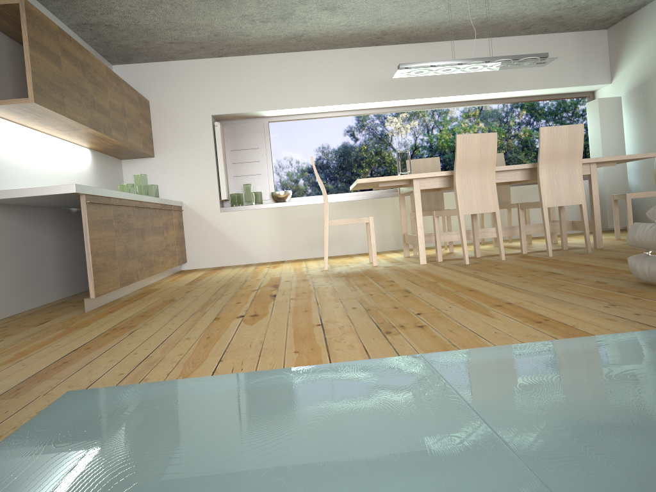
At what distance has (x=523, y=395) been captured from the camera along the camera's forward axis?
135 cm

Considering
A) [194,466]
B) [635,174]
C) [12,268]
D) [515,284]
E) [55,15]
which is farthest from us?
[635,174]

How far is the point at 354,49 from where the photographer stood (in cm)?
676

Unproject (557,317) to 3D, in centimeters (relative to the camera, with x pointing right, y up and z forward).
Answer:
(89, -34, 219)

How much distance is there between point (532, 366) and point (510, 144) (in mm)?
6200

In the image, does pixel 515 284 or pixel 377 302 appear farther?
pixel 515 284

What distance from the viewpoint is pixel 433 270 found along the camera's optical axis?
168 inches

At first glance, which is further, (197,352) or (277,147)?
(277,147)

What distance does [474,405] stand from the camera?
1.31 meters

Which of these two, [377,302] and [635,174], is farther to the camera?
[635,174]

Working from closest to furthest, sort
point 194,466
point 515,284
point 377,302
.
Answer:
point 194,466 < point 377,302 < point 515,284

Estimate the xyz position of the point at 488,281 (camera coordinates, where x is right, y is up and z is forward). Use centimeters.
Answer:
(95, -31, 337)

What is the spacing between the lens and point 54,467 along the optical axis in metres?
1.17

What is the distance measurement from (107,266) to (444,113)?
191 inches

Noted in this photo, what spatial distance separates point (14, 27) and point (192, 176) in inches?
114

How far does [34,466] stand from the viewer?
1.19 meters

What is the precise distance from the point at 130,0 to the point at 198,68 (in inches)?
72.2

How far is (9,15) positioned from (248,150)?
11.6ft

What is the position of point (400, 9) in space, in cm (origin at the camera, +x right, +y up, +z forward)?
(71, 217, 561)

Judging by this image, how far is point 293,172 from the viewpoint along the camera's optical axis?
717 cm

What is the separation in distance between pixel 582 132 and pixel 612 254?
0.98 m

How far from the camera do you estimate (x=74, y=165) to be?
203 inches

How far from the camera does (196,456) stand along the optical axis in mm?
1160
